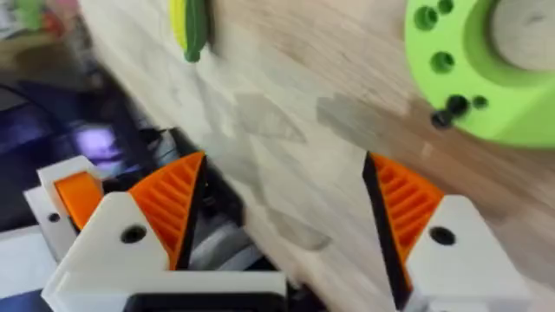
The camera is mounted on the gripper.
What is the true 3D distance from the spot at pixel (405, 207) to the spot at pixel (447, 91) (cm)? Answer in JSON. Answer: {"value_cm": 5.5}
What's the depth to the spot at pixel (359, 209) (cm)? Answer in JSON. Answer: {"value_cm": 25.0}
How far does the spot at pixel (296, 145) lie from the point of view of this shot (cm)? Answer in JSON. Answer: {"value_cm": 27.9}
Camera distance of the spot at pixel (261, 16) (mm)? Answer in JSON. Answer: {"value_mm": 235}
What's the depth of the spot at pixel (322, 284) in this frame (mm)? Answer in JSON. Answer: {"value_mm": 360}
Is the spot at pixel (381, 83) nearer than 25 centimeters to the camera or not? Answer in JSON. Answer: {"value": true}
